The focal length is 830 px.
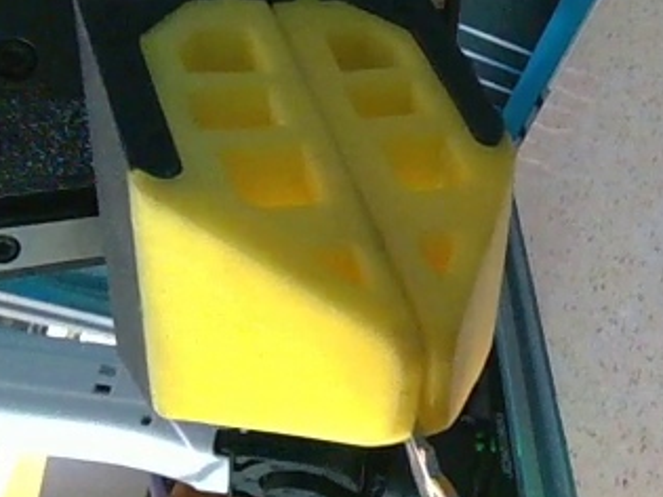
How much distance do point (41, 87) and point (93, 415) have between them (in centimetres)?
30.7

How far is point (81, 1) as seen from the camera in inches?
4.52

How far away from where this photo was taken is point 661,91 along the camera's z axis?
401 millimetres

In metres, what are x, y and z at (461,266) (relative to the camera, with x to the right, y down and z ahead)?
(0.015, 0.002, 0.094)

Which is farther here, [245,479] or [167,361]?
[245,479]

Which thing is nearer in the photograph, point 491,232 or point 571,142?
point 491,232

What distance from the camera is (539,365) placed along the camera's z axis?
1.505 feet

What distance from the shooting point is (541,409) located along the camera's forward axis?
43.8 centimetres

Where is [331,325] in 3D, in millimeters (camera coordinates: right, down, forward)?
(0, 8, 88)

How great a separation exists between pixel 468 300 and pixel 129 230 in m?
0.039

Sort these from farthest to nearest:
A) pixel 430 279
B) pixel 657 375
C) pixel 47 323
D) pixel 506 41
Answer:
pixel 47 323, pixel 506 41, pixel 657 375, pixel 430 279

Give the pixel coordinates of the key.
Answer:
(436, 483)

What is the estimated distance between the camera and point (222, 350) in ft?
0.317

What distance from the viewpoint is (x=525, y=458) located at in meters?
0.438

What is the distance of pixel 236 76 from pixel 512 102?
0.597 m

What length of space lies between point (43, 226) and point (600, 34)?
0.425m

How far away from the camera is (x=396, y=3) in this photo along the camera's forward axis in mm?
127

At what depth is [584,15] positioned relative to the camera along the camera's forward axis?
1.836ft
